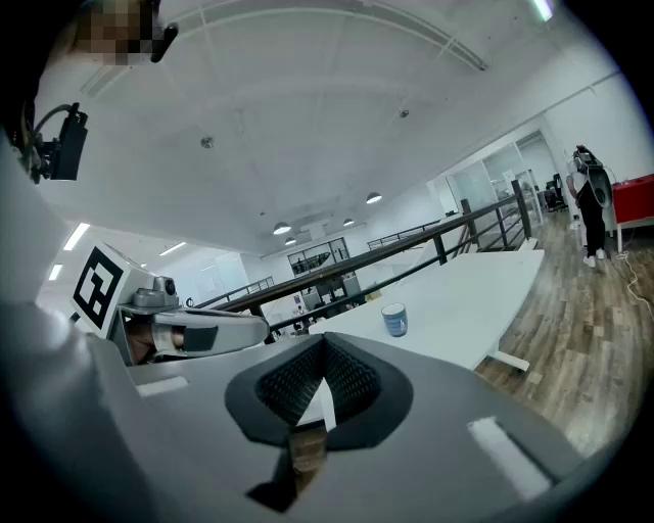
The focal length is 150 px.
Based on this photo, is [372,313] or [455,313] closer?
[455,313]

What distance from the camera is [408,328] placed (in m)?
0.470

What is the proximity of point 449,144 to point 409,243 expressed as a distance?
3.776m

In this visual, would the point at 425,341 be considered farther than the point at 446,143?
No

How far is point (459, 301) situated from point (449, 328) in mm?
167

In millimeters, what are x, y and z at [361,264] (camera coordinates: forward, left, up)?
(939, -213, -32)

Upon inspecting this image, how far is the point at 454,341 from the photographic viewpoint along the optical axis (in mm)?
316

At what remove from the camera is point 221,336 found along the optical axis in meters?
0.097

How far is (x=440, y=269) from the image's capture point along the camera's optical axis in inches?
33.85

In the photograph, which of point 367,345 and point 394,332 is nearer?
point 367,345

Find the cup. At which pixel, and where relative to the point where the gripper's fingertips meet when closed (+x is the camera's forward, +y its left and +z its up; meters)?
(394,319), offset (0.325, -0.216, -0.132)

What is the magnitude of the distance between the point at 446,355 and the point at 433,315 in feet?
0.698

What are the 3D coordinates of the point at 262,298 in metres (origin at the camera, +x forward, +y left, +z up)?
(0.847, 0.378, -0.234)

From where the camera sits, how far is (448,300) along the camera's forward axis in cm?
51.1

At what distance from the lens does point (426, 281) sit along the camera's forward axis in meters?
0.785

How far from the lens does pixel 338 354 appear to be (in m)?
0.086

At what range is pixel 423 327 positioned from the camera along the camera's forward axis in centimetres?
43.7
